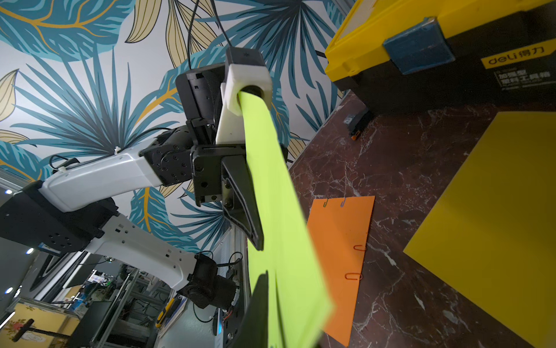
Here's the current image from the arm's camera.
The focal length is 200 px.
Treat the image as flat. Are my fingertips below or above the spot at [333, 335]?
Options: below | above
above
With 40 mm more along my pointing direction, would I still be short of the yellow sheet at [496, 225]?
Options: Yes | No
Yes
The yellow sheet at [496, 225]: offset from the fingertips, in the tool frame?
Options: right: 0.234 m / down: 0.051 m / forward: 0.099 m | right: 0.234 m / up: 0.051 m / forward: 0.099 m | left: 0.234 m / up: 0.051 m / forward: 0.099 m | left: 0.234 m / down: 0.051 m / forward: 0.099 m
right: 0.234 m / down: 0.051 m / forward: 0.099 m
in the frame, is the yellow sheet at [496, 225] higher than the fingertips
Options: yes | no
yes
